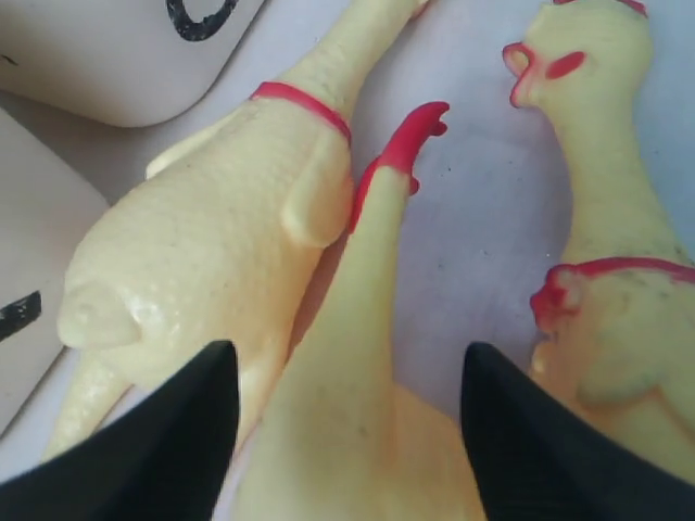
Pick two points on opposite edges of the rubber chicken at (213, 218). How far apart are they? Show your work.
Real size ≈ 6.9 cm
Edge pixels: (138, 185), (315, 264)
Apparent size = sqrt((315 - 138)^2 + (264 - 185)^2) = 194 px
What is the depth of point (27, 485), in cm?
6.4
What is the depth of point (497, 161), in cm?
23.8
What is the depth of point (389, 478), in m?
0.13
